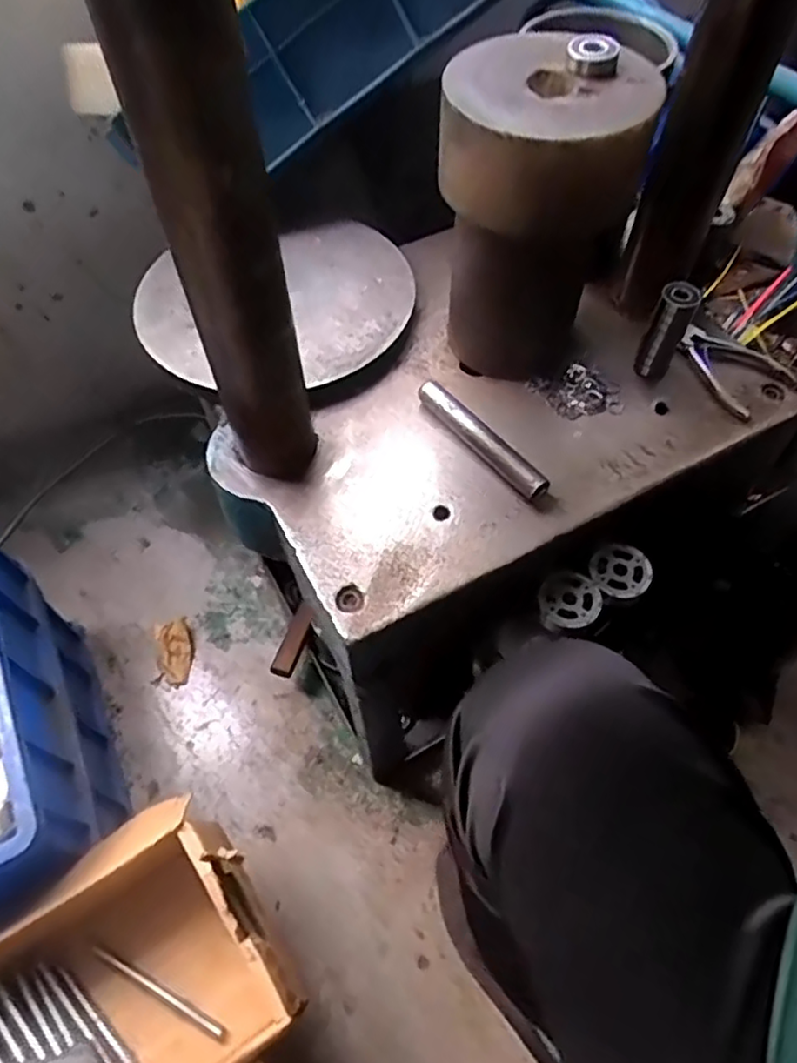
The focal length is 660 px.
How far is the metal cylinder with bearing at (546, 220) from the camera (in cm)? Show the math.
Edges: (548, 32), (529, 380)
True size ~ 27.9 cm
Size in pixels = sqrt((548 - 529)**2 + (380 - 32)**2) = 349 px
Depth = focal length * true size / size in pixels = 660 * 27.9 / 349 = 52.8 cm
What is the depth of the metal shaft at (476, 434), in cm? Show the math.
Edges: (421, 385), (543, 496)
True size ~ 13.7 cm
Size in pixels = sqrt((543 - 421)**2 + (496 - 385)**2) = 165 px
Depth = focal length * true size / size in pixels = 660 * 13.7 / 165 = 54.8 cm
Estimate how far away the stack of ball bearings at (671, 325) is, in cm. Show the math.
Edges: (689, 283), (641, 377)
True size ~ 9.0 cm
Size in pixels = sqrt((689 - 641)**2 + (377 - 283)**2) = 106 px
Depth = focal length * true size / size in pixels = 660 * 9.0 / 106 = 56.0 cm
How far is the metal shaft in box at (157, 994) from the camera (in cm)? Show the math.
Edges: (94, 946), (226, 1037)
True size ~ 15.1 cm
Size in pixels = sqrt((226 - 94)**2 + (1037 - 946)**2) = 160 px
Depth = focal length * true size / size in pixels = 660 * 15.1 / 160 = 62.3 cm
